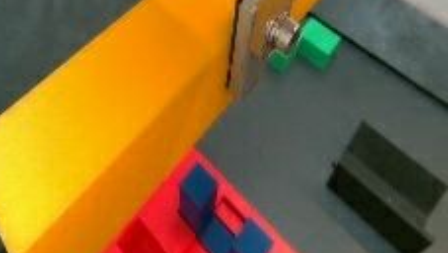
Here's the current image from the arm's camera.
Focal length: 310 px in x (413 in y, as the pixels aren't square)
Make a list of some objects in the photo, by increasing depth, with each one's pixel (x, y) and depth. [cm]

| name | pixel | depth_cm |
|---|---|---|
| blue block | [198, 190] | 32.1 |
| green block | [318, 46] | 53.0 |

